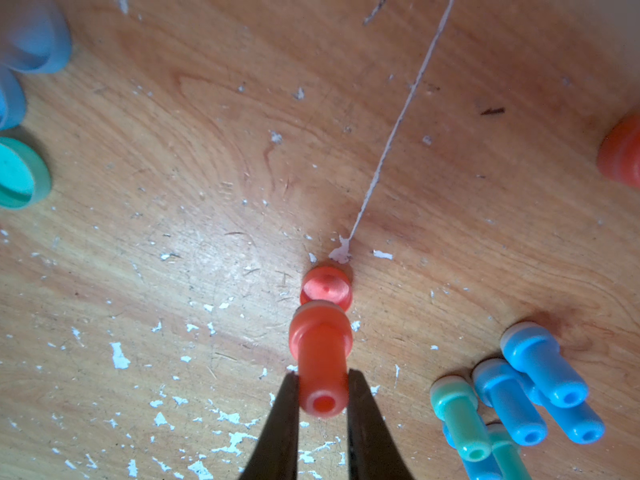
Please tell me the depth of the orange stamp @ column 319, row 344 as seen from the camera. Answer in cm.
9.6 cm

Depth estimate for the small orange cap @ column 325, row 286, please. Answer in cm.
12.6 cm

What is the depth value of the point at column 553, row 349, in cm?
13.7 cm

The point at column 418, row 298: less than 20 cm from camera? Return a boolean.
True

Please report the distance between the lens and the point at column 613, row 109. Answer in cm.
10.7 cm

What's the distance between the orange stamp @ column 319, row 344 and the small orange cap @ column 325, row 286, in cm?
3.4 cm

